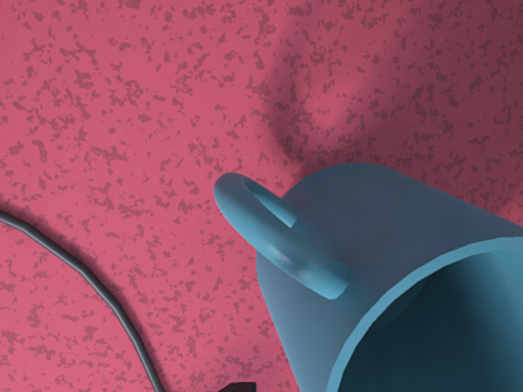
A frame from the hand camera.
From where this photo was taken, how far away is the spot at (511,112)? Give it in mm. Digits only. 193
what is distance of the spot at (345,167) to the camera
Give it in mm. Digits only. 177
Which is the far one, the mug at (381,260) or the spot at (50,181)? spot at (50,181)
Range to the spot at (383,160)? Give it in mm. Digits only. 188
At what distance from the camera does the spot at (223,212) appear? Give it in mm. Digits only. 117
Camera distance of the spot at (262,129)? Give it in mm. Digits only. 174
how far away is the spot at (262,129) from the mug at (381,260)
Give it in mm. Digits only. 85
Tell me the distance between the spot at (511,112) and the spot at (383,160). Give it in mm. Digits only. 63
